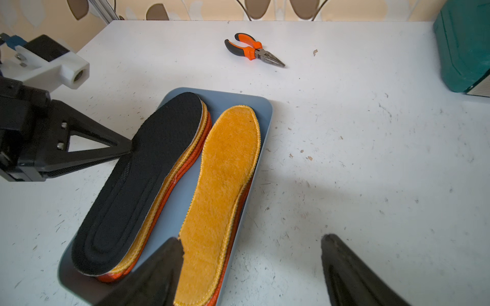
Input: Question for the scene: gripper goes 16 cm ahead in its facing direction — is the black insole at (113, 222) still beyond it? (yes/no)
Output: no
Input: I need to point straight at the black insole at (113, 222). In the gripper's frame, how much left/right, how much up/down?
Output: left: 6.5 in, then down: 3.0 in
